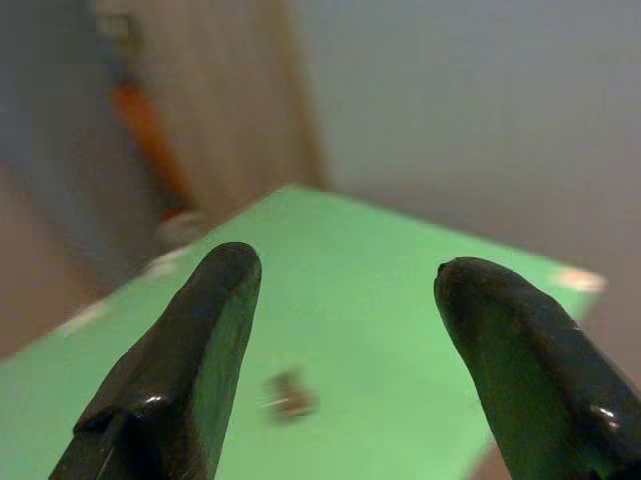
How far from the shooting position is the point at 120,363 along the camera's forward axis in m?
0.062

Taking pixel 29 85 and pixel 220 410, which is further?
pixel 29 85

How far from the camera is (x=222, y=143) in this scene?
0.740m

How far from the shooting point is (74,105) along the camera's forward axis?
32.41 inches

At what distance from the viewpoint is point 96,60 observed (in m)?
0.748

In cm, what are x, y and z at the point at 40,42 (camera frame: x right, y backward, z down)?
(-53.0, -76.1, -38.2)

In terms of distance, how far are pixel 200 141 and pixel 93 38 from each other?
0.858 ft

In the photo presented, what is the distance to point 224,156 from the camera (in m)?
0.753

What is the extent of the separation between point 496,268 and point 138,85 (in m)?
0.812

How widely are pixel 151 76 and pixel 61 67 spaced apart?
0.687 ft

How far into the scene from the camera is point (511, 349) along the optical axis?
70mm

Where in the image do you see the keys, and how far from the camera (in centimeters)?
(289, 394), 30.8 centimeters

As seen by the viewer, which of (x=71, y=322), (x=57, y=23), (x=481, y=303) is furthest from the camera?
(x=57, y=23)

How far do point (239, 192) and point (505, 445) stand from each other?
746 mm

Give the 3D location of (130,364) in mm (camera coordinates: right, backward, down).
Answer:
(-29, -61, 18)

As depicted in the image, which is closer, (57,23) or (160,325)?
(160,325)

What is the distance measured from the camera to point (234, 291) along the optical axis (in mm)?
79

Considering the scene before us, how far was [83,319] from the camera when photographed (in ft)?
1.554
